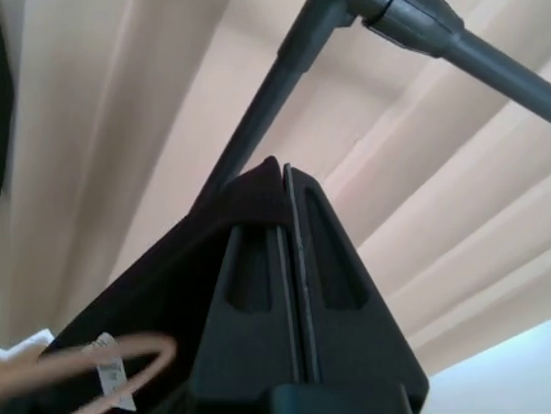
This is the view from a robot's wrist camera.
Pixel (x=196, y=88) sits 518 millimeters from the camera.
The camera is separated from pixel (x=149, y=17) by 456 millimeters.
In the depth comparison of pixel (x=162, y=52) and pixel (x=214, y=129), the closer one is pixel (x=162, y=52).
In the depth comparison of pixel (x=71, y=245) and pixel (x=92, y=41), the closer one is pixel (x=92, y=41).
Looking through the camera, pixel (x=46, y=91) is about 548 millimeters away.
